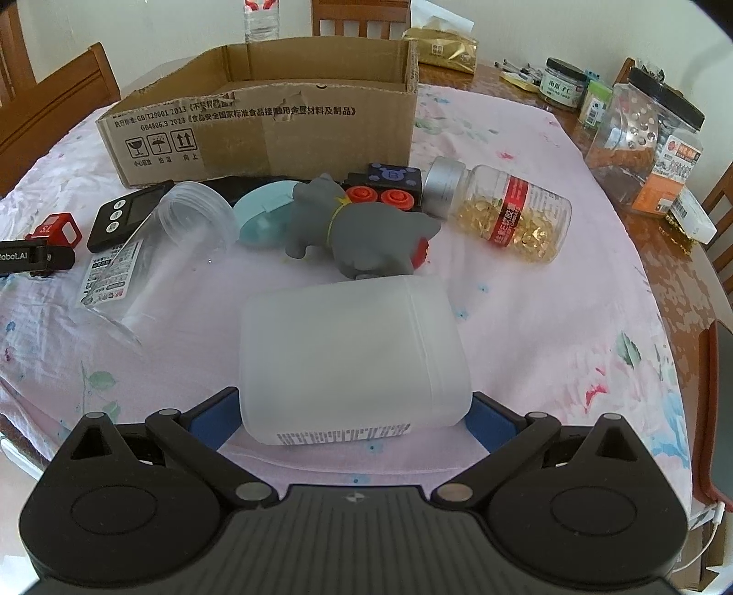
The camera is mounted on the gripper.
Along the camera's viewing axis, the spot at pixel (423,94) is three hundred sixty-one millimetres out.
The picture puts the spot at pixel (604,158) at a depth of two hundred sixty-five millimetres.
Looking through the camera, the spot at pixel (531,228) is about one hundred eighty-one millimetres away.
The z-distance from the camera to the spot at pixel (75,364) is one hundred fifty-three millimetres.
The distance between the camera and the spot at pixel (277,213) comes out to one hundred ninety-one millimetres.
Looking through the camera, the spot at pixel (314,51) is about three hundred thirty millimetres away.
